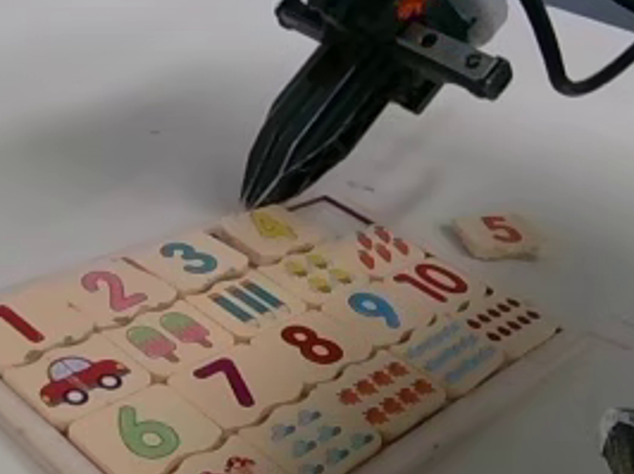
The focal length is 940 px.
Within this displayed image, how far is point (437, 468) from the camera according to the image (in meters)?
0.27

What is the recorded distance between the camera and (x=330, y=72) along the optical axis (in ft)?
1.22

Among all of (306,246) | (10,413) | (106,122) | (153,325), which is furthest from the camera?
(106,122)

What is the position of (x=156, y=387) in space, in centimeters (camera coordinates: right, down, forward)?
(-4.6, 4.3, 26.1)

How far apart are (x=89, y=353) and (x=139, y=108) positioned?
19.6 centimetres

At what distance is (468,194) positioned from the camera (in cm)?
44.1

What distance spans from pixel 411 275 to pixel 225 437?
126mm

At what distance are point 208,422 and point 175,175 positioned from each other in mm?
158

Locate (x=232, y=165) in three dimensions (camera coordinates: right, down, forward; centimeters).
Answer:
(-3.7, -3.1, 41.0)

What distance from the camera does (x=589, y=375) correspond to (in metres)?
0.33

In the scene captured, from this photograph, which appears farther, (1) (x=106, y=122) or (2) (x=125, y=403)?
(1) (x=106, y=122)

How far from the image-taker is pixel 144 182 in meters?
0.38

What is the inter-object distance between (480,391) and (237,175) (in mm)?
152

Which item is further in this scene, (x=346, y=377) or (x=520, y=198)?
(x=520, y=198)

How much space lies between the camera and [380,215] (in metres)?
0.40

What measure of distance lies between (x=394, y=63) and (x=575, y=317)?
11.8 cm

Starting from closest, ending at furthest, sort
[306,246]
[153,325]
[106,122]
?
[153,325]
[306,246]
[106,122]

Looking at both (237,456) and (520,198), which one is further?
(520,198)

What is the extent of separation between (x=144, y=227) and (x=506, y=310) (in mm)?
136

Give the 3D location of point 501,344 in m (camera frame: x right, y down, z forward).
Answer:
(0.063, 0.037, 0.330)

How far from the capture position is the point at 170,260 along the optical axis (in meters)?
0.32

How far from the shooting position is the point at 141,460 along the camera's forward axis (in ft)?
0.77

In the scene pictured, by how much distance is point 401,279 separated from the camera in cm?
35.0
